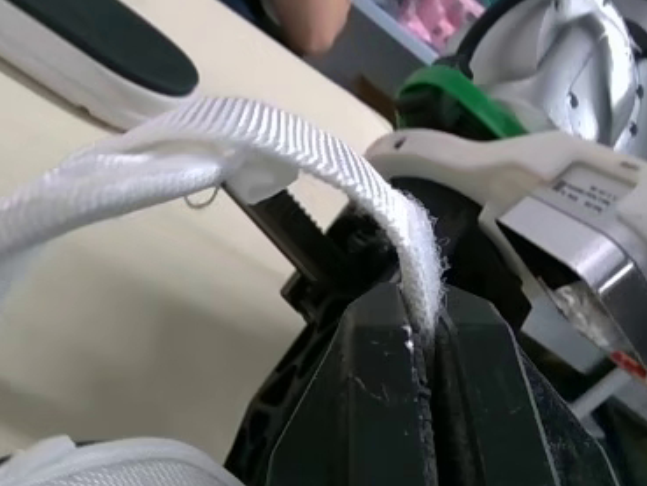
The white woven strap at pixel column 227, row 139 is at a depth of 2.9in.
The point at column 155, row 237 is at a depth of 11.3in.
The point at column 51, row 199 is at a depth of 2.7in.
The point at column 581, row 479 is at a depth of 2.4in.
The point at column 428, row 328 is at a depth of 3.1in.
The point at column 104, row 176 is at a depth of 2.7in.
